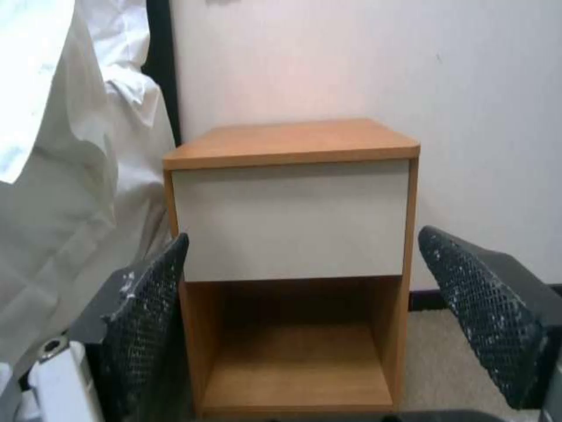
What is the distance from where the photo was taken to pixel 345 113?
2.427 feet

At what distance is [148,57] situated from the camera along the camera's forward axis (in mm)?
673

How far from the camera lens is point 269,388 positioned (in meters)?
0.581

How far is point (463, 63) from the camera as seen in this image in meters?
0.700

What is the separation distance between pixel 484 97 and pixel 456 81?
0.271ft

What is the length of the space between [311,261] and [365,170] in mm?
146

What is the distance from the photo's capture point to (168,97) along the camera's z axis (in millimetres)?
716

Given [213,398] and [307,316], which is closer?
[213,398]

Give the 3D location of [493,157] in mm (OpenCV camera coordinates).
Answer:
(579, -115, 765)

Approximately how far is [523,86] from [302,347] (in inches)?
29.15

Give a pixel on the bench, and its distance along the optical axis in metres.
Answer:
[293, 206], 0.470 metres

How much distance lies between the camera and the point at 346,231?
1.575ft

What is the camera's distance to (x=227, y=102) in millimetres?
740

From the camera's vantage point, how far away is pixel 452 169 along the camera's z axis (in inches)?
30.60

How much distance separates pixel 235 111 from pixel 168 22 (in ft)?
0.714

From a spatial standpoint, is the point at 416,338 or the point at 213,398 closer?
the point at 213,398

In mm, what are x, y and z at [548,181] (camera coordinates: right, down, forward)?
(746, -68, 781)

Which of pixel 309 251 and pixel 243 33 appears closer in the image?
pixel 309 251
